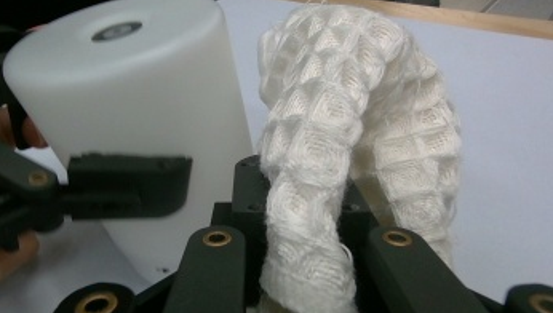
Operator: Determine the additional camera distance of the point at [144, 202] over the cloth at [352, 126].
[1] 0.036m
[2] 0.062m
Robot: 1
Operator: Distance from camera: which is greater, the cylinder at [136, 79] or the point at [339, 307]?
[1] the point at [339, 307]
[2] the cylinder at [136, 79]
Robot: 2
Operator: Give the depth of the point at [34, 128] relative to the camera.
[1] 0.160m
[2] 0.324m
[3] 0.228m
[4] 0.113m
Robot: 1
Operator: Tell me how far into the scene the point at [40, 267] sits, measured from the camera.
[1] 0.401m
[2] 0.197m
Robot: 2
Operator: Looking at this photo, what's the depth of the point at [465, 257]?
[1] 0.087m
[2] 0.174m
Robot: 2
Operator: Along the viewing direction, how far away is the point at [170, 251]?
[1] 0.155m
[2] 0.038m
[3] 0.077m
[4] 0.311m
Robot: 1
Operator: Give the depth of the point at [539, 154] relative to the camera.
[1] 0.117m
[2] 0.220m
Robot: 2
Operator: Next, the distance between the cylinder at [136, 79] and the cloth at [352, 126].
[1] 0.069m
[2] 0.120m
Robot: 1
